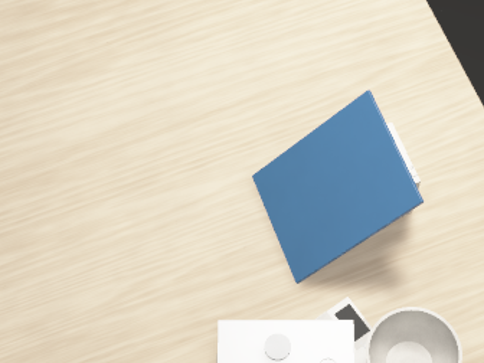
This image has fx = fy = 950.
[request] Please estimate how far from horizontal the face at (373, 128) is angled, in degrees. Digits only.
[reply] 38
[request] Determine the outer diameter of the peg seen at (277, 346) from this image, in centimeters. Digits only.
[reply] 3
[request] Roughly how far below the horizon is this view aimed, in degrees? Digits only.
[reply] 64
